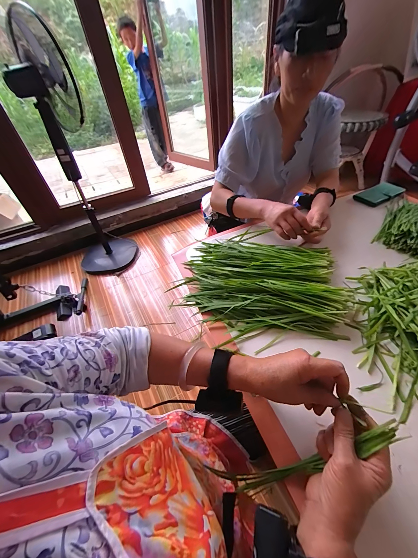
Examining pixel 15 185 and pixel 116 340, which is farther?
pixel 15 185

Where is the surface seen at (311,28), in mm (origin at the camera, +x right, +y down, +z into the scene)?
(236, -573, 541)

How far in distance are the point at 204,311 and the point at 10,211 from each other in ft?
7.238

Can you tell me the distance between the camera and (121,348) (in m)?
0.326

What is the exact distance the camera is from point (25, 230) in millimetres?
1810

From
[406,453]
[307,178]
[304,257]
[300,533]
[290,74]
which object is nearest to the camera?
[300,533]

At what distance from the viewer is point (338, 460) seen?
25.4cm

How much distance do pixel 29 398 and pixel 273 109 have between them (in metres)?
0.906

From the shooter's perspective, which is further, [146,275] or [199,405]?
[146,275]

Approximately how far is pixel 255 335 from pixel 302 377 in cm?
16.4

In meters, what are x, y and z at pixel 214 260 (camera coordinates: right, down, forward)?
(0.014, -0.046, 0.594)

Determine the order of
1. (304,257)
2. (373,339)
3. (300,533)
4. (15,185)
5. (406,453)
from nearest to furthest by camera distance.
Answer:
(300,533)
(406,453)
(373,339)
(304,257)
(15,185)

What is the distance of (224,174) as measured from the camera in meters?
0.751

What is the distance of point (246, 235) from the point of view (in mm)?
640

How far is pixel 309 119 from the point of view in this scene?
758 mm

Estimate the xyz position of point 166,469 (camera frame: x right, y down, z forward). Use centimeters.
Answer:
(-4.4, 19.5, 23.7)

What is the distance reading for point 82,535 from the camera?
6.37 inches

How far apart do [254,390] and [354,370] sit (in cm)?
20.0

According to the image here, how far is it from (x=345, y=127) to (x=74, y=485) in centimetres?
266.9

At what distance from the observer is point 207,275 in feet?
1.831

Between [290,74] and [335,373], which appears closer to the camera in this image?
[335,373]

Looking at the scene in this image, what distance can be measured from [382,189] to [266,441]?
847mm

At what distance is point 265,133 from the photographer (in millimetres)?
742
